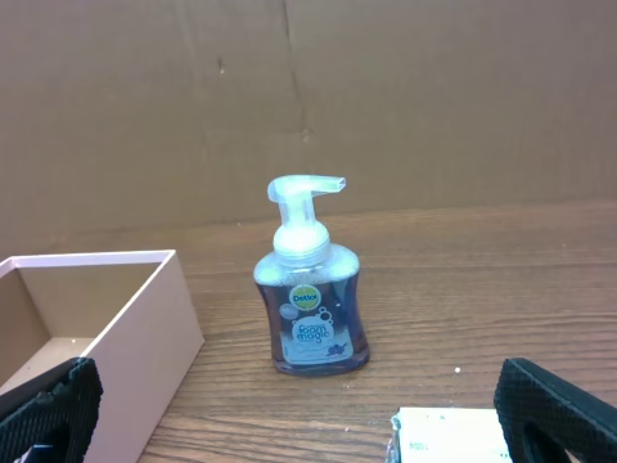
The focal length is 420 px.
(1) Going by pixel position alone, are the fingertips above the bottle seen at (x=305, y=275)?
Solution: no
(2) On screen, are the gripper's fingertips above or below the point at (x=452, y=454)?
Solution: above
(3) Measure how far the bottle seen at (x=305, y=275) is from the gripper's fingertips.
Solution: 8.7 in
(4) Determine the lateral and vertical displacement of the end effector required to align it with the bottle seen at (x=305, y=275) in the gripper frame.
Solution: right by 0.3 in, then down by 3.6 in
